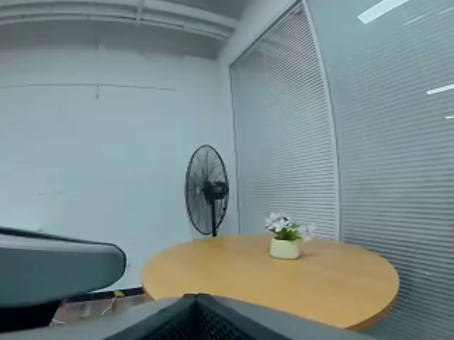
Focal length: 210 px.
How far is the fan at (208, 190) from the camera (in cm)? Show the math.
True size ≈ 38.2 cm
Opposite edges: (186, 190), (228, 190)
Size in the image = 228 - 186 = 42 px
Depth = focal length × true size / size in the image = 210 × 38.2 / 42 = 191.0 cm
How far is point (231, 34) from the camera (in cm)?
201.4
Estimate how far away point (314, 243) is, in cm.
100.7
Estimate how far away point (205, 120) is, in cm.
227.4
